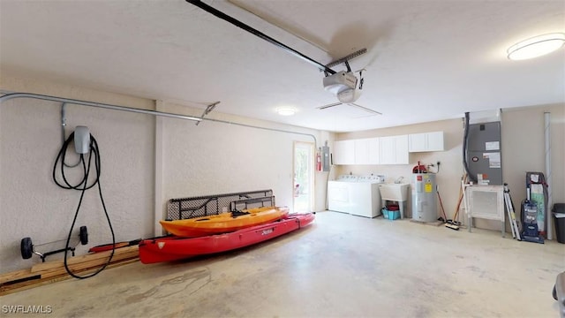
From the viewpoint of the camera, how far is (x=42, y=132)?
9.32 feet

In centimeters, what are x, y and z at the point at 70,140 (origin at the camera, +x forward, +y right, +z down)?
(297, -287, -24)

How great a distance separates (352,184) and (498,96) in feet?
11.2

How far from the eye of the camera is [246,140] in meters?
4.97

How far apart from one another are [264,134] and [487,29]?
4131 mm

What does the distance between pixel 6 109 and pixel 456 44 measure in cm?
495

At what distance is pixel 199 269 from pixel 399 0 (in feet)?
11.5

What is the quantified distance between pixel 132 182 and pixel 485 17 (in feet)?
14.8

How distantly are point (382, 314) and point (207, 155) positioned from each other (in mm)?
3651

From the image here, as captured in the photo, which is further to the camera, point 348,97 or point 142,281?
point 142,281

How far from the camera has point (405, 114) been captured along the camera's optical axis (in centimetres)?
462

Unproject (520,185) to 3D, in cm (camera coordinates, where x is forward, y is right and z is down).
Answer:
(434, 469, 51)

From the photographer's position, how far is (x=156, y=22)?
1.68m

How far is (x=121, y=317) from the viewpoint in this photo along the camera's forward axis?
2.03m

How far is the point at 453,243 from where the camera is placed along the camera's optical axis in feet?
12.7

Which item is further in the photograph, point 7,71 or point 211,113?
point 211,113

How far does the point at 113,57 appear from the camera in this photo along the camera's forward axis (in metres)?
2.23

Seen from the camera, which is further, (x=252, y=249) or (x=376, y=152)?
(x=376, y=152)

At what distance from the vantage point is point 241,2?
147cm

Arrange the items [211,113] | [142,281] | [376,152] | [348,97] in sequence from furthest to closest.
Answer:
1. [376,152]
2. [211,113]
3. [142,281]
4. [348,97]

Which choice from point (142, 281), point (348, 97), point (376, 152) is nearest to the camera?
point (348, 97)

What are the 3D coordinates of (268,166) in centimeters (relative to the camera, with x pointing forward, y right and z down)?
(538, -33, 18)

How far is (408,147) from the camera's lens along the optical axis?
18.0 feet
